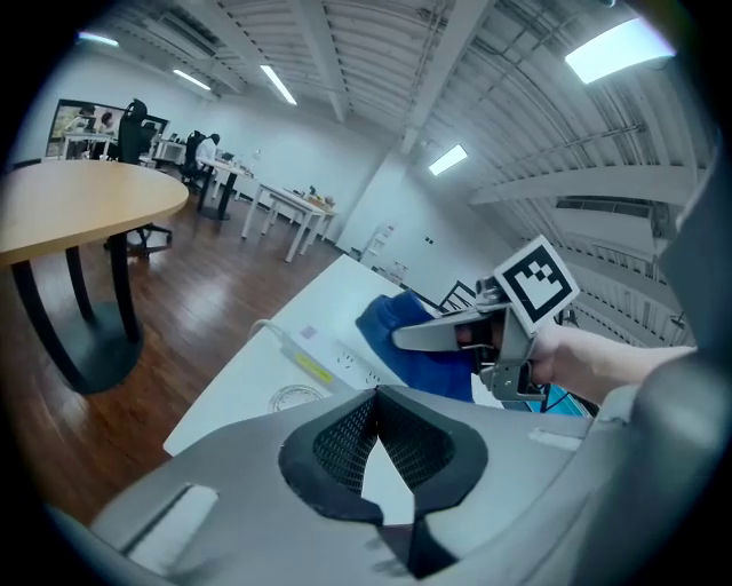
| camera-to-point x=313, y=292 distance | 1.2 feet |
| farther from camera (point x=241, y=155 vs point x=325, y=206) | point x=325, y=206 |
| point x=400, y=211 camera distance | 11.5 feet |
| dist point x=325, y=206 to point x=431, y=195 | 7.6 feet |
